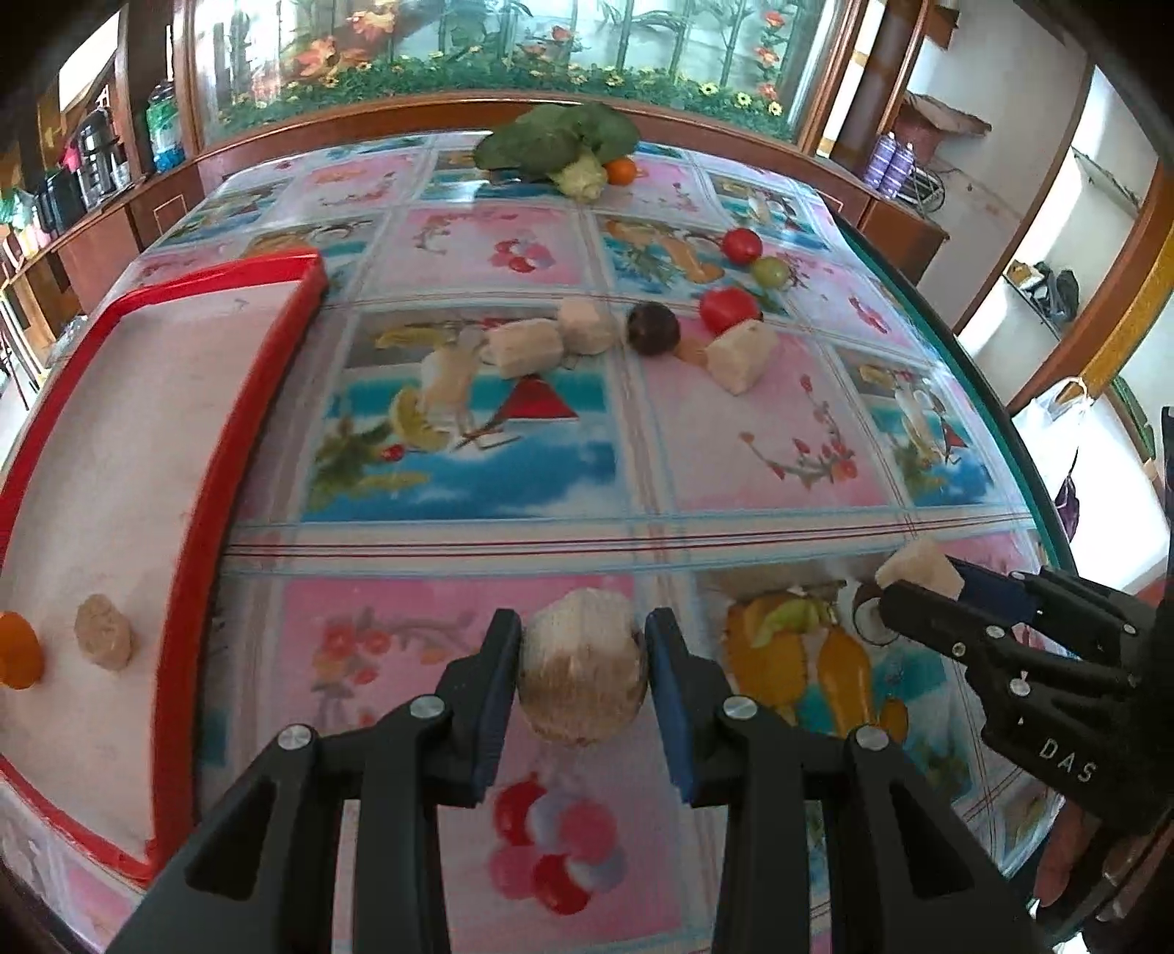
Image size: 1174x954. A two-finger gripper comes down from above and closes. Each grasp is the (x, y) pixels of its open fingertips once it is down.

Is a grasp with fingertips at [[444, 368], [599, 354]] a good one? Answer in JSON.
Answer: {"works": false, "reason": "blocked"}

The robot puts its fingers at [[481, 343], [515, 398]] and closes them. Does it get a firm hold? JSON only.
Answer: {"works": true}

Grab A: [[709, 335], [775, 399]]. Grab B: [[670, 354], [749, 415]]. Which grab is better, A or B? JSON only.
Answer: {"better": "A", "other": "slips"}

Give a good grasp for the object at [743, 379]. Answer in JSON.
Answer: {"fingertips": [[704, 338], [772, 398]]}

